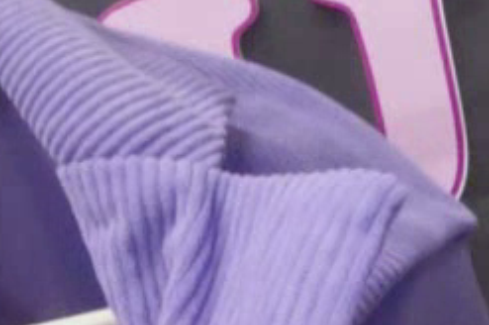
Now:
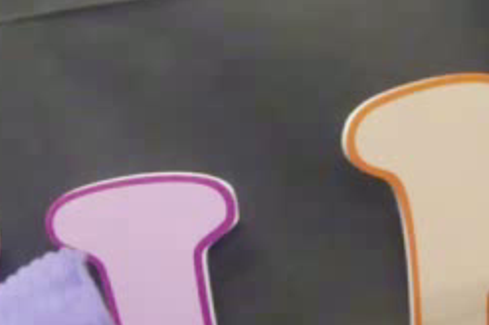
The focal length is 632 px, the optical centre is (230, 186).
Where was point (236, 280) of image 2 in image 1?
[467, 21]
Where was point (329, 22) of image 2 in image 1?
out of view
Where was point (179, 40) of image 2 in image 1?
out of view
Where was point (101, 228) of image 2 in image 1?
out of view
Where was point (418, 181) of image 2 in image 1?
out of view
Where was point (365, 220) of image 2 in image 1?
out of view
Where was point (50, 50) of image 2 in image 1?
out of view
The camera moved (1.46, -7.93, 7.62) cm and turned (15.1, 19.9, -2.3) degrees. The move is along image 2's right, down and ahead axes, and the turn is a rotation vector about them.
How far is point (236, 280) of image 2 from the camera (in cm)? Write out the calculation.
In image 1: (467, 21)
Lens distortion: too large to triangulate
Estimated depth ≈ 40.6 cm
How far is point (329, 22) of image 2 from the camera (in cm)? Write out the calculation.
In image 1: out of view, so can't triangulate
Estimated depth ≈ 39.7 cm
